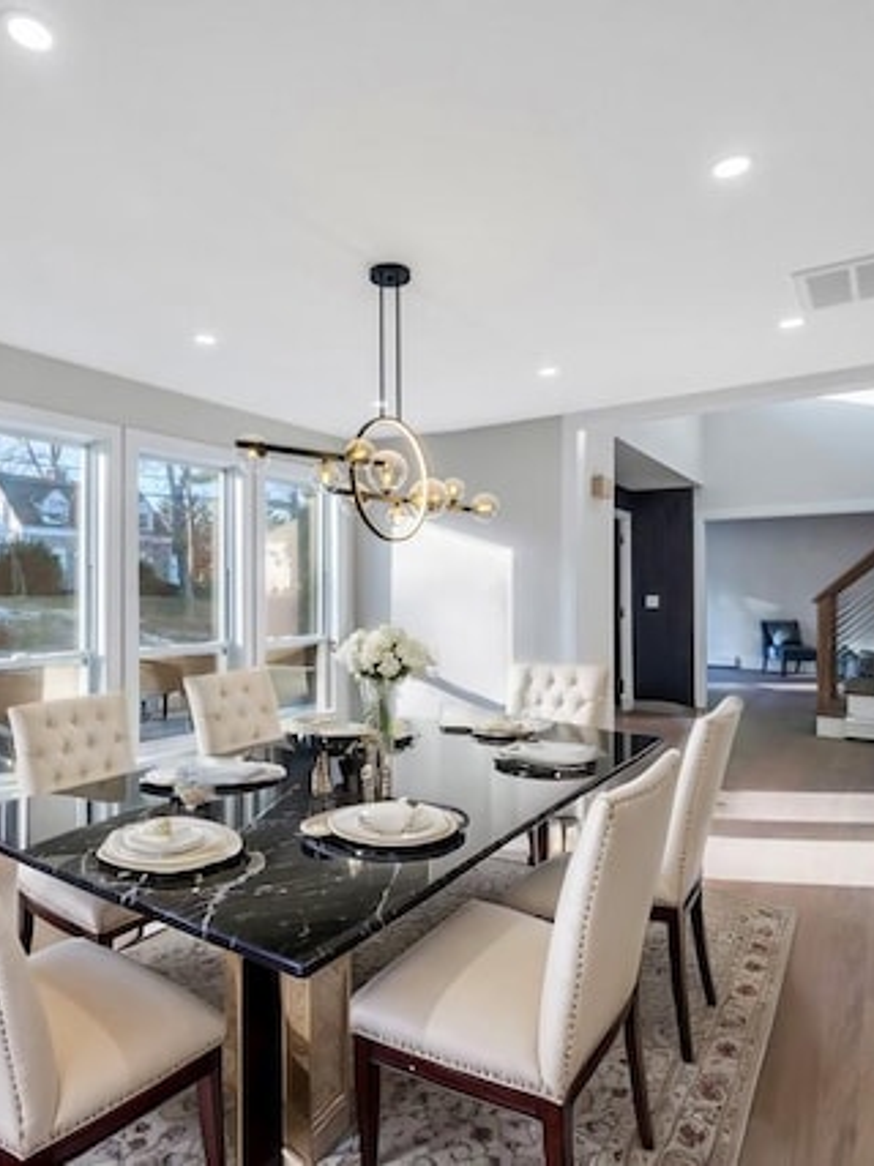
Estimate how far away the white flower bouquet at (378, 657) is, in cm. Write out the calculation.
Edge pixels: (338, 663), (426, 646)
True size ≈ 30.2 cm
Size in the image = √((426 − 338)² + (663 − 646)²) = 90 px
Focal length ≈ 770 px
Depth = focal length × true size / size in the image = 770 × 30.2 / 90 = 258.4 cm
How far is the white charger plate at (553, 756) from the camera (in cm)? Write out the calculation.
Edge pixels: (498, 752), (596, 758)
True size ≈ 35.8 cm
Size in the image = √((596 − 498)² + (758 − 752)²) = 98 px
Depth = focal length × true size / size in the image = 770 × 35.8 / 98 = 281.3 cm
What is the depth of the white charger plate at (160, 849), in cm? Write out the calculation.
Edge pixels: (94, 854), (244, 845)
True size ≈ 35.5 cm
Size in the image = √((244 − 94)² + (854 − 845)²) = 150 px
Depth = focal length × true size / size in the image = 770 × 35.5 / 150 = 182.2 cm
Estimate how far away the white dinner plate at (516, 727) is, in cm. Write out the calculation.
Edge pixels: (470, 729), (550, 729)
True size ≈ 33.7 cm
Size in the image = 550 − 470 = 80 px
Depth = focal length × true size / size in the image = 770 × 33.7 / 80 = 324.4 cm
